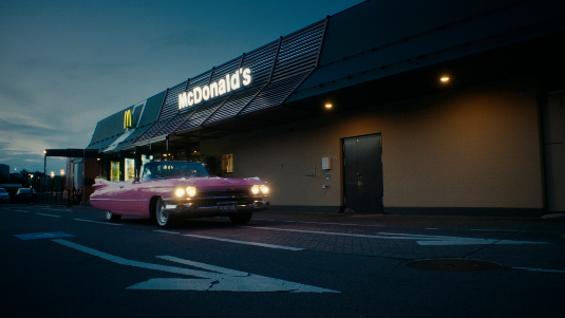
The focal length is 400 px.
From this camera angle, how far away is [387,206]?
13415 millimetres

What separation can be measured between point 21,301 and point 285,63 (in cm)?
1316

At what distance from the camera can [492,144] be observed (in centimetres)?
1098

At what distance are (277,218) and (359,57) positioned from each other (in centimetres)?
567

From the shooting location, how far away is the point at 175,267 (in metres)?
4.56

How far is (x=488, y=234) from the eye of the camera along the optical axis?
7.02 metres

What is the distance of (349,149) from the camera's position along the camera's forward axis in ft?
48.8

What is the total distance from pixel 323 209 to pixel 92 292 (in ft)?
40.6

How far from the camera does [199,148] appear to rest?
23.4m

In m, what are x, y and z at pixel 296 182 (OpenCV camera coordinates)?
(0.57, 0.96, 16.68)

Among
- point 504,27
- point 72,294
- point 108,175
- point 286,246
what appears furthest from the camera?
point 108,175

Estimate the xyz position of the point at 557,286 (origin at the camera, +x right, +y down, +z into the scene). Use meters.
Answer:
(2.22, 1.03, 3.27)

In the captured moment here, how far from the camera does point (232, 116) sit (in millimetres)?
15201

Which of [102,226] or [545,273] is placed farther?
[102,226]

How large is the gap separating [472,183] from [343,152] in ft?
16.1

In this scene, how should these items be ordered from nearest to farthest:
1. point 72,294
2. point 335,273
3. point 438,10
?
point 72,294, point 335,273, point 438,10

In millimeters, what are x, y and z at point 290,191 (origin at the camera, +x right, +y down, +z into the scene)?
(356, 1374, 16917)

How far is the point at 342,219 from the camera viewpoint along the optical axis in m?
12.0

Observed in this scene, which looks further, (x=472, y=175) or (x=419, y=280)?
(x=472, y=175)

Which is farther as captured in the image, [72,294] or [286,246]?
[286,246]

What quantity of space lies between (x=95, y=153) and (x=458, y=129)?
84.5ft

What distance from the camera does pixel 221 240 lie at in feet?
22.5

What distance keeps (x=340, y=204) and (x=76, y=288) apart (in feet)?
38.9
